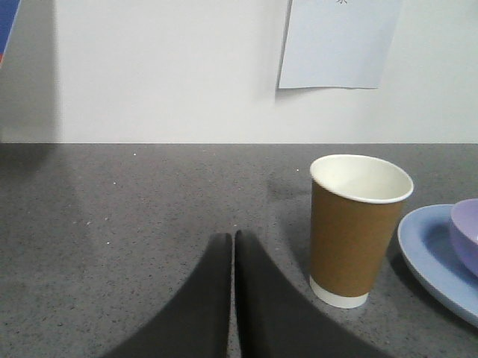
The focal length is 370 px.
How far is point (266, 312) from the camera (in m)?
0.073
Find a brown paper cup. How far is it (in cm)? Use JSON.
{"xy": [362, 236], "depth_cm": 31.2}
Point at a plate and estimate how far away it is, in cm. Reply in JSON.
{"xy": [432, 260], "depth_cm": 41.0}
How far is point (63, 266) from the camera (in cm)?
39.0
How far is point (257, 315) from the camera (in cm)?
7.2
